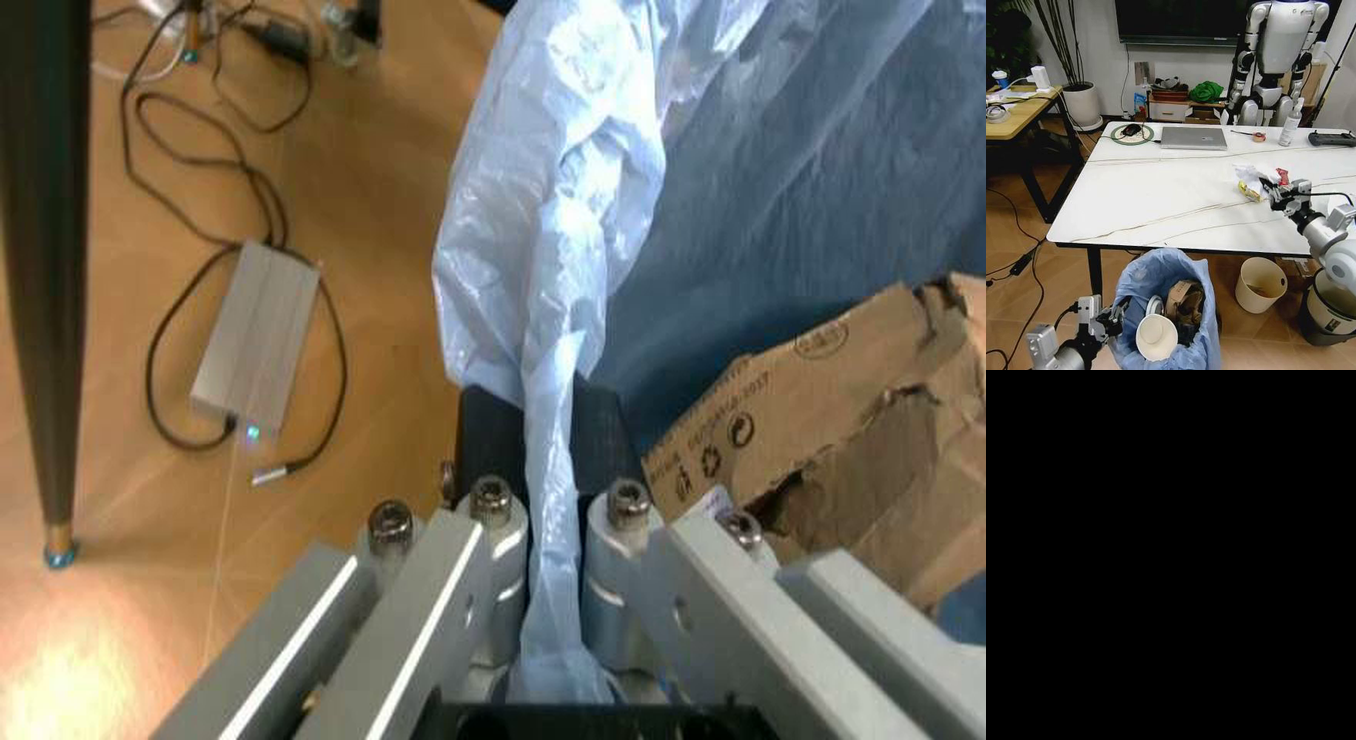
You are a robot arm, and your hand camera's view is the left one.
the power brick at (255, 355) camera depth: 802 mm.
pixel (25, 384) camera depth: 419 mm.
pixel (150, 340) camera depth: 776 mm.
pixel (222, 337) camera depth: 786 mm.
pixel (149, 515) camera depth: 692 mm.
